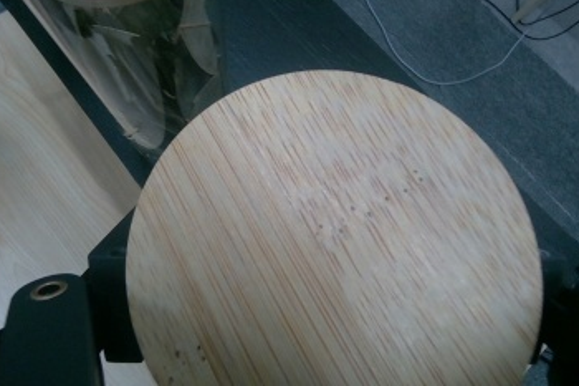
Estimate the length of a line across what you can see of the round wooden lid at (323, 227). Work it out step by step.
Actual size ≈ 7.8 cm
Opposite edges: (133, 227), (531, 227)
Size in the image = 531 − 133 = 398 px
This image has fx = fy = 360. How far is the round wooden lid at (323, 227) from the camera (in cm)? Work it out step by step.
Distance from the camera = focal length × actual size ÷ size in the image = 360 × 7.8 ÷ 398 = 7.1 cm
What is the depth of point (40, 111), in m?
0.477
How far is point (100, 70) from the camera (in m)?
0.135
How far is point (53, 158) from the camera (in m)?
0.461
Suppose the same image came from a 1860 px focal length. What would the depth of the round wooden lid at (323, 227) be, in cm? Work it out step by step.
Distance from the camera = focal length × actual size ÷ size in the image = 1860 × 7.8 ÷ 398 = 36.5 cm
